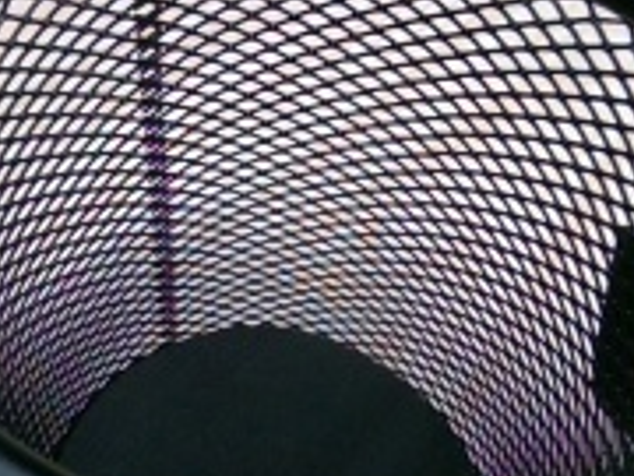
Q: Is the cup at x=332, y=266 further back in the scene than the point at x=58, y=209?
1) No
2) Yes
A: 2
